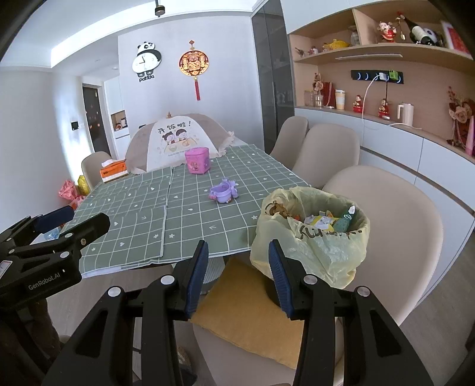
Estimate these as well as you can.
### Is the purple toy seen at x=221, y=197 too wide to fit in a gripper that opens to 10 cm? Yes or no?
no

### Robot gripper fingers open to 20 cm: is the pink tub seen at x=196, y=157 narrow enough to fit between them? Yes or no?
yes

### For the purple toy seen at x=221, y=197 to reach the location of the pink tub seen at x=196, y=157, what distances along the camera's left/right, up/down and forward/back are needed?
left 11.2 cm, then up 15.4 cm, then forward 18.4 cm

